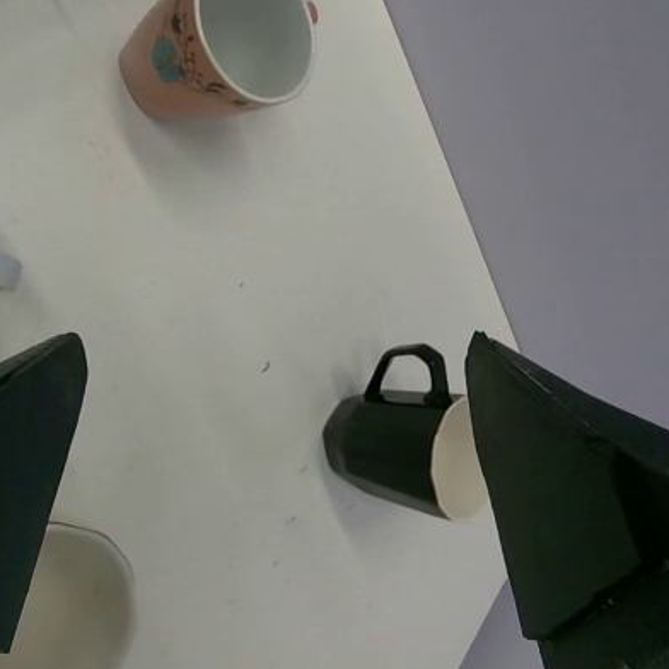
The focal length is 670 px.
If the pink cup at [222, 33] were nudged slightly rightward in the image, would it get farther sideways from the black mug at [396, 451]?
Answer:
No
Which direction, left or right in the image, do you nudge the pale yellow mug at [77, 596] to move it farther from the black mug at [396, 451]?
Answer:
Left
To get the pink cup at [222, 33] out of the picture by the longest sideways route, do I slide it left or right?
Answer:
Right
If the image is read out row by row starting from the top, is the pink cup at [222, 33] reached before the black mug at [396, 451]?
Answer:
Yes
